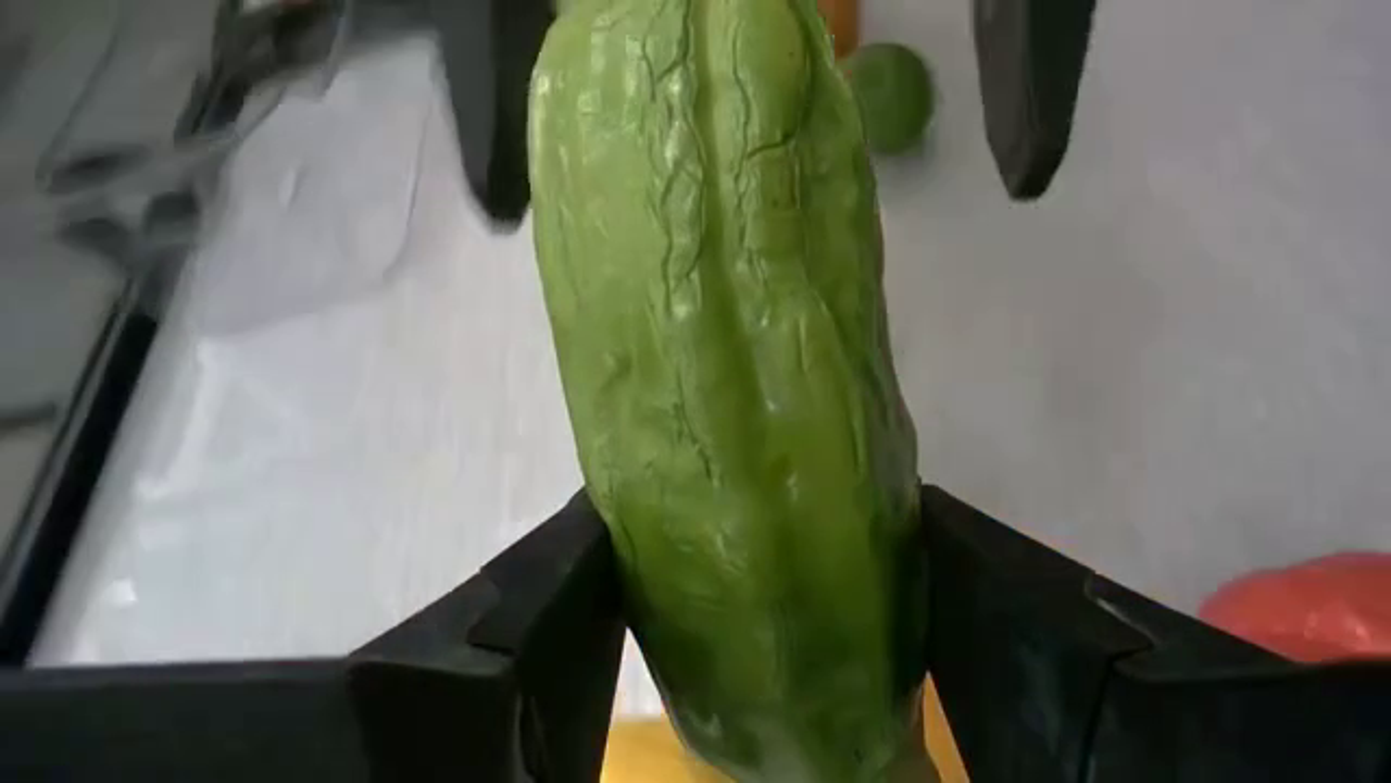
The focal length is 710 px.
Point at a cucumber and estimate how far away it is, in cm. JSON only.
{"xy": [707, 216], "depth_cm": 8.0}
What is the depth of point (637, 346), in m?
0.084
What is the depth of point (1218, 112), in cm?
30.7
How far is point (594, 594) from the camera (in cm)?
8.1
